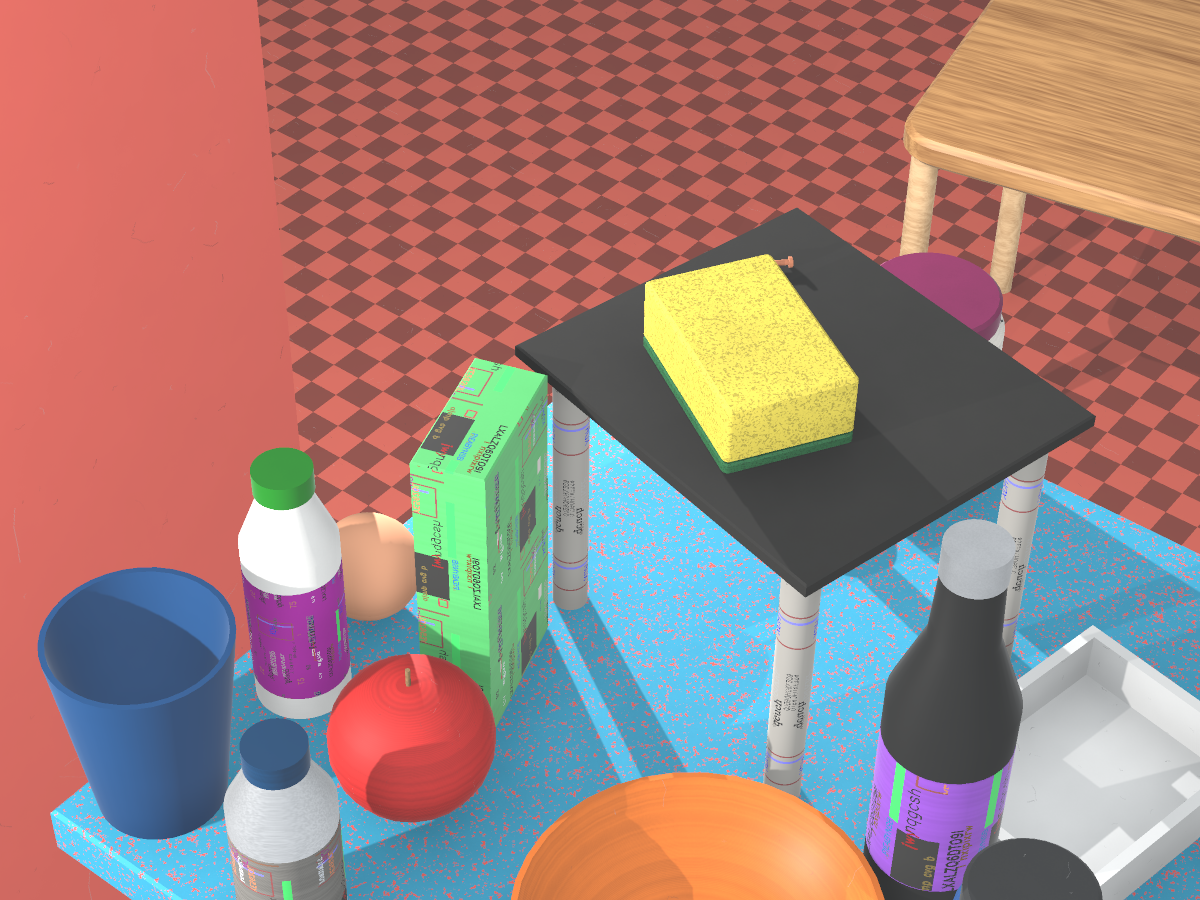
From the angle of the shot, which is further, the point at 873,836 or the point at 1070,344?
the point at 1070,344

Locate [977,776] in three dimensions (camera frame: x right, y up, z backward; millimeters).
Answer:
(163, -141, -1044)

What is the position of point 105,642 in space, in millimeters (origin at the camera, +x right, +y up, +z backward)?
(-238, -93, -1159)

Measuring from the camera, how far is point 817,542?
3.532ft

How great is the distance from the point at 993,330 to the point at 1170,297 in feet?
5.657

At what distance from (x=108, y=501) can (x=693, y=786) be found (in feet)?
2.275

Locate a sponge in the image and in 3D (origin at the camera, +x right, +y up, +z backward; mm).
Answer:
(749,363), at (69, 40, -1107)

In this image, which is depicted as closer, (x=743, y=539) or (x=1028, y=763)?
(x=743, y=539)

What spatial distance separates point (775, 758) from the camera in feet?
3.818

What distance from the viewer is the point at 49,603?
5.567ft

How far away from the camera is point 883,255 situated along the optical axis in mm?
2978

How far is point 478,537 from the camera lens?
3.684 ft

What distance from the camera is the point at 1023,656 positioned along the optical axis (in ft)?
4.133

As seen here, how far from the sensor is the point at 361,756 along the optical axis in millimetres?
1130

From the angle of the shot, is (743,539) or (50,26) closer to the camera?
(743,539)

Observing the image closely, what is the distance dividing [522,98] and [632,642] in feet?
6.714

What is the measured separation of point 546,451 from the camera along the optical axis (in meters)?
1.185

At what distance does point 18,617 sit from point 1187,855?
0.861m

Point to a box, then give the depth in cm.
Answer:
(484, 528), 111.8 cm
